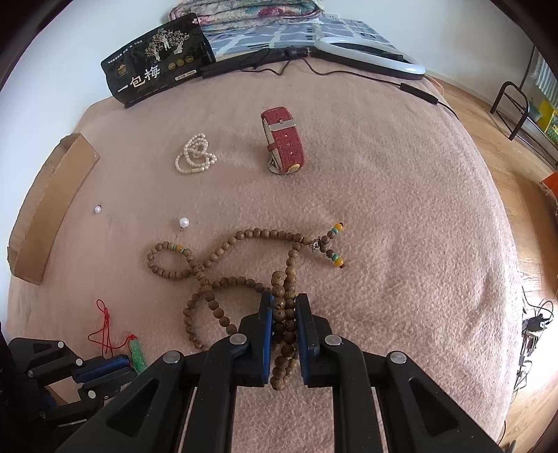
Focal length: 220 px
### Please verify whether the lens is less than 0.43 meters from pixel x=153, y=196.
yes

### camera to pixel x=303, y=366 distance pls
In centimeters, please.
~7.2 centimeters

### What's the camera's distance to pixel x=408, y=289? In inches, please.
~5.2 inches

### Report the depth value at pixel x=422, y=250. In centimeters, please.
~14.3 centimeters

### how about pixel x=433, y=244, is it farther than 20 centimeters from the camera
no

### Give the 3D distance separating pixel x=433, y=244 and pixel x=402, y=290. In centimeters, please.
~5.1 centimeters

